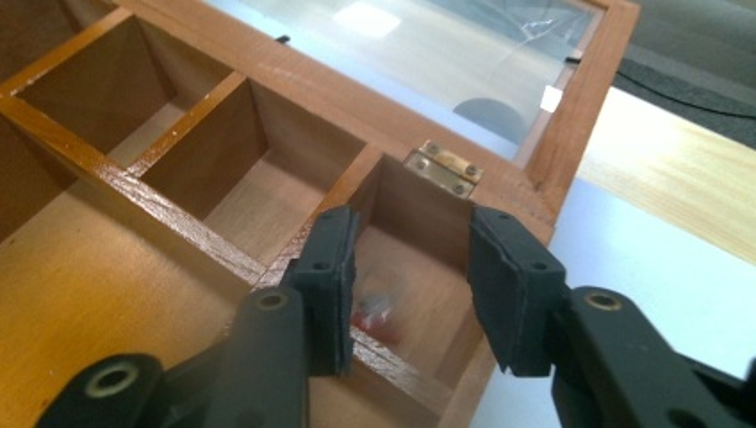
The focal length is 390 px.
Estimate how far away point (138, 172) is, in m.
0.130
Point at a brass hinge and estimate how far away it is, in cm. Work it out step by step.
Pixel: (432, 161)
Endpoints: (414, 151), (474, 185)
Size in pixels = sqrt((474 - 414)^2 + (185 - 151)^2) = 69 px
Actual size ≈ 2.5 cm
Distance = focal length * actual size / size in pixels = 390 * 2.5 / 69 = 14.1 cm
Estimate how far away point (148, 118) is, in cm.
19.9
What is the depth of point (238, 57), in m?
0.158
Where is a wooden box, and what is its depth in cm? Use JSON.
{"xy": [189, 138], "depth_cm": 14.1}
